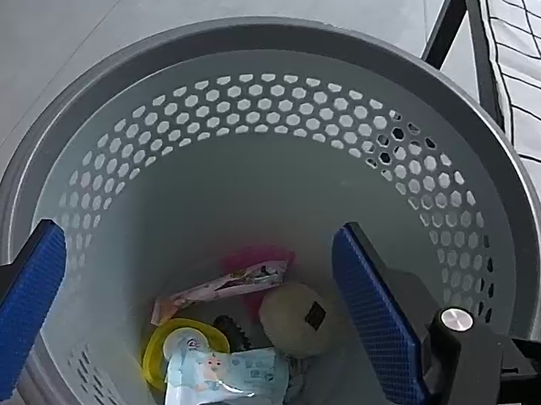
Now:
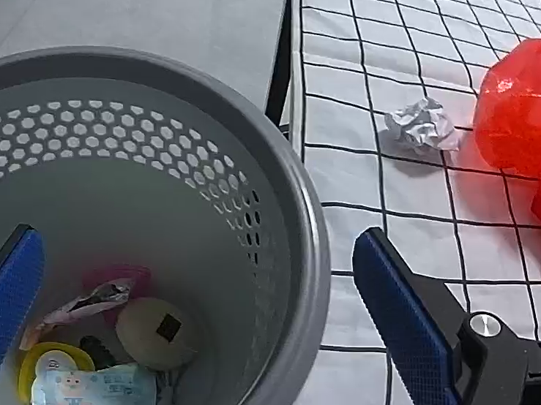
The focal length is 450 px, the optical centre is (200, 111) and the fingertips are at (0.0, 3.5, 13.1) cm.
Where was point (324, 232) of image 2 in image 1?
out of view
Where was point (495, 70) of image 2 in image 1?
out of view
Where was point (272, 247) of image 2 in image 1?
[484, 249]
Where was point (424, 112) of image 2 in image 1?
out of view
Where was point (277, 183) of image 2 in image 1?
[506, 189]
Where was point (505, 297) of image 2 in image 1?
out of view
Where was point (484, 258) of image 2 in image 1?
out of view
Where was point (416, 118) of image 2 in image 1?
out of view
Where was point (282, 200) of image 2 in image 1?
[509, 206]
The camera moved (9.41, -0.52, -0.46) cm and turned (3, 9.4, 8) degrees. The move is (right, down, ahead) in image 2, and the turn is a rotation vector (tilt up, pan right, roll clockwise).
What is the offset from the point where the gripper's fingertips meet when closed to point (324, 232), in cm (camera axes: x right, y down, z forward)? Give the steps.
Same point in image 1: out of view, so can't triangulate
Estimated depth ≈ 19.4 cm
Right of the camera ≈ 5.6 cm
Down from the camera ≈ 5.5 cm
From the fingertips = (right, down, depth) − fingertips = (5.6, 5.5, 19.4) − (0.0, 3.5, 13.1) = (5.6, 2.0, 6.3) cm
If I closed now, would that point be between the fingertips? no
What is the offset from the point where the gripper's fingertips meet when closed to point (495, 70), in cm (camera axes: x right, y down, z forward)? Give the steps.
Same point in image 1: out of view, so can't triangulate
Estimated depth ≈ 24.6 cm
Right of the camera ≈ 19.2 cm
Down from the camera ≈ -2.6 cm
From the fingertips = (right, down, depth) − fingertips = (19.2, -2.6, 24.6) − (0.0, 3.5, 13.1) = (19.2, -6.1, 11.5) cm
If I closed now, would that point be between the fingertips? no
